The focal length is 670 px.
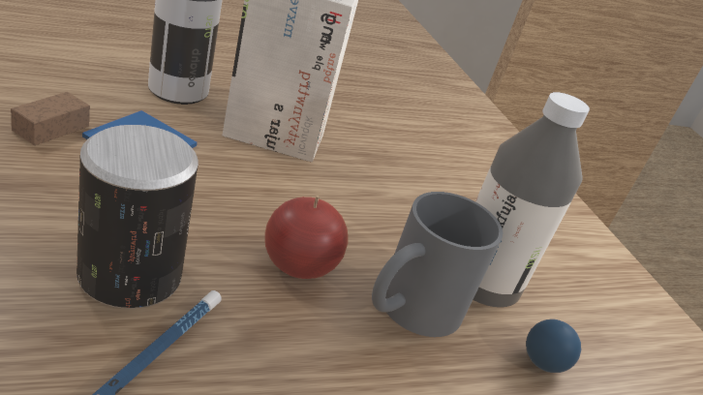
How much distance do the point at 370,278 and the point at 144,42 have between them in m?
0.457

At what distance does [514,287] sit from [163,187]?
302 millimetres

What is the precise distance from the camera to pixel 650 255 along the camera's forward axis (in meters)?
2.560

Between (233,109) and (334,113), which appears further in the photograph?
(334,113)

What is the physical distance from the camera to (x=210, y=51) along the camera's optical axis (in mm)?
697

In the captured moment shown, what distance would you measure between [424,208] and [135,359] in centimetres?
23.9

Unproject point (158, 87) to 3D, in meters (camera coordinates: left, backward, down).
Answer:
(0.205, -0.703, -0.116)

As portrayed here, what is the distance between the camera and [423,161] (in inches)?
29.34

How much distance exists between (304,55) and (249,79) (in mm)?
62

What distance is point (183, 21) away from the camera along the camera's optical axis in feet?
2.161

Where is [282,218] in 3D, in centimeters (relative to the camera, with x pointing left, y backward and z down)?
(5.3, -50.8, 1.6)

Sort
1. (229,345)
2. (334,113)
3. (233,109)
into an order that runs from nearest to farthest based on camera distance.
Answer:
(229,345), (233,109), (334,113)

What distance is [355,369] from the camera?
47.2 cm

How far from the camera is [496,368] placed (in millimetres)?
509

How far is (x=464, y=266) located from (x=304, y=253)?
11.7cm

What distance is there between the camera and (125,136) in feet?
1.441

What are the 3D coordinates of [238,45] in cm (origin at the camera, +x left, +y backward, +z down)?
(10.6, -62.8, -14.3)

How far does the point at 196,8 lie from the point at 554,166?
376mm

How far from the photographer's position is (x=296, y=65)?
0.630 meters

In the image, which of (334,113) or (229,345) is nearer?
(229,345)

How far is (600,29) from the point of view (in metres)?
1.919

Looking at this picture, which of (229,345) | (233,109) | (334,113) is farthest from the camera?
(334,113)
